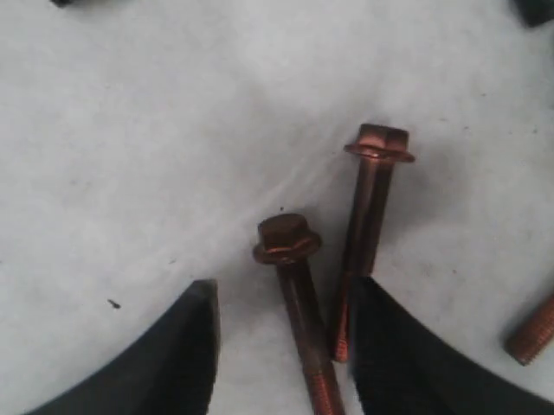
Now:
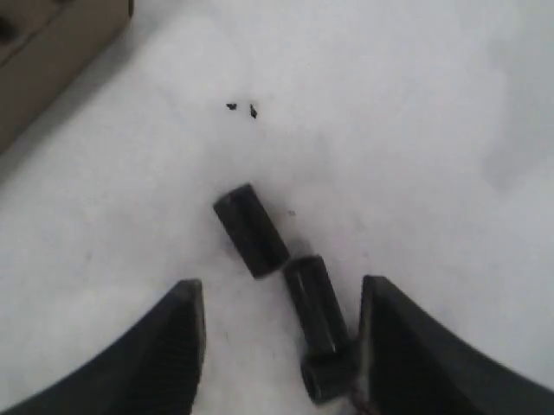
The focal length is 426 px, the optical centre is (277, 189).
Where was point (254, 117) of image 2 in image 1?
out of view
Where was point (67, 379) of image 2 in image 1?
on the gripper
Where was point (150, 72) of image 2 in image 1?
out of view
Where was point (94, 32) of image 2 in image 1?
out of view
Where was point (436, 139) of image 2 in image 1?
out of view
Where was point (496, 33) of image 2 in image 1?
out of view
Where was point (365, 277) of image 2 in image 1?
on the gripper
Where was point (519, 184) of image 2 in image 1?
out of view
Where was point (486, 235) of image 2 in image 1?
out of view
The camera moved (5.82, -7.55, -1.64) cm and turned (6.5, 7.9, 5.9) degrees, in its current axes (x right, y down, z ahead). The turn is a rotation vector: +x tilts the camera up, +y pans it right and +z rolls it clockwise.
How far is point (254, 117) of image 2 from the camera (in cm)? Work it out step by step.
Match in image 1: out of view, so can't triangulate
Depth by eye ≈ 18.5 cm
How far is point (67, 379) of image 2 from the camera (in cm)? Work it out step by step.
Match in image 1: it moves with the camera, so can't triangulate
Depth by eye ≈ 7.1 cm
